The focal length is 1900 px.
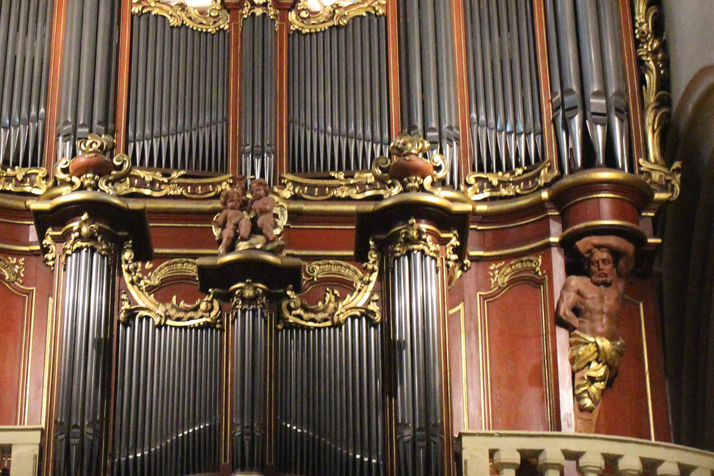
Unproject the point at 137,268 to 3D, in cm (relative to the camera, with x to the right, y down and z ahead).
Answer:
(-122, 17, 1053)

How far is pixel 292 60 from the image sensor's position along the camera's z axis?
12.8 meters

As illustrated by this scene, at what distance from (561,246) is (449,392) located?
1.99m

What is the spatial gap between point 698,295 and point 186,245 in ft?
11.7

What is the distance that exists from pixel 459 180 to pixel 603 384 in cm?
173

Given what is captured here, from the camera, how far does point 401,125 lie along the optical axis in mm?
12462

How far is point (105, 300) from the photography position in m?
10.1

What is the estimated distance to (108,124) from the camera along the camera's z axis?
40.5 feet

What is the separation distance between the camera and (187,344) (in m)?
9.93

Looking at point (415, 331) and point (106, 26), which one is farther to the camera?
point (106, 26)

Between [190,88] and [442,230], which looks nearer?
[442,230]

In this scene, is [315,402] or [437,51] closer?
[315,402]

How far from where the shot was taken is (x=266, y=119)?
12.5 metres

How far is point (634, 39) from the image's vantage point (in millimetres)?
12472

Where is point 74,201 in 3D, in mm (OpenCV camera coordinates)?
(-1544, -197, 10332)

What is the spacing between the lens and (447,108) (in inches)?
488

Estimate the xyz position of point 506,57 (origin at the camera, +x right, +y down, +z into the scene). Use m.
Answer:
(0.98, -1.19, 12.57)

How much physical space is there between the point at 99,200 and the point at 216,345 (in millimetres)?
1108

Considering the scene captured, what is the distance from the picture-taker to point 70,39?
497 inches

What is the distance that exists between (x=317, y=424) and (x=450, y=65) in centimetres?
360

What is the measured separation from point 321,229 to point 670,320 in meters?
2.69
